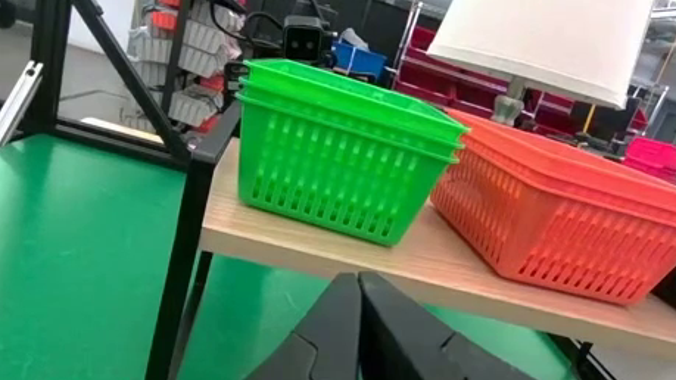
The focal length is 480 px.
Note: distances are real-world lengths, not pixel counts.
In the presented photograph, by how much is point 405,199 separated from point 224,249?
0.092 metres

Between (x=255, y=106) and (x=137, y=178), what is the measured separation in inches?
19.17

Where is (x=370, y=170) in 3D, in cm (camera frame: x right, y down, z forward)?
(1.5, -0.9, 23.1)

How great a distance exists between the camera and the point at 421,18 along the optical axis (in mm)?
3737

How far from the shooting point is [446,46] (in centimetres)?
59.3

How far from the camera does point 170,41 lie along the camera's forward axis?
2.340 m

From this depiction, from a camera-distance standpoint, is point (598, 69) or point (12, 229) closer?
point (12, 229)

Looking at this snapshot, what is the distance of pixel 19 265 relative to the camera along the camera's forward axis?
0.372 meters

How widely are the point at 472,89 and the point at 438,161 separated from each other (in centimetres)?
351.9

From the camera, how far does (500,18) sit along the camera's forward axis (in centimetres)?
55.9

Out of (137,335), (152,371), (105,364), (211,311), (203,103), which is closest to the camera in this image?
(152,371)

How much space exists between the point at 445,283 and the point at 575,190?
7.5cm

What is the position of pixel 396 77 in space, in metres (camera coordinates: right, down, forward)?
(0.428, -0.826, 3.587)

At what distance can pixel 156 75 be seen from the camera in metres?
2.404

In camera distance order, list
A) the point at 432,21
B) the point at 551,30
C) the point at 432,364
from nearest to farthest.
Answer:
the point at 432,364 < the point at 551,30 < the point at 432,21

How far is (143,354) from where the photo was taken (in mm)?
325

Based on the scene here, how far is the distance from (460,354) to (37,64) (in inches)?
29.60

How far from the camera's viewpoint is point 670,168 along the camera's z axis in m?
2.529

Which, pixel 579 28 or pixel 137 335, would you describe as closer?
pixel 137 335

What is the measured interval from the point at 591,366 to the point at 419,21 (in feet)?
11.659

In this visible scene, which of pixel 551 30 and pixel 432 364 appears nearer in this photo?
pixel 432 364

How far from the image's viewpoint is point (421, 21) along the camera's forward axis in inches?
147.24

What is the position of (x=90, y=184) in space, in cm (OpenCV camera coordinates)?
(-30.7, -0.6, 57.3)
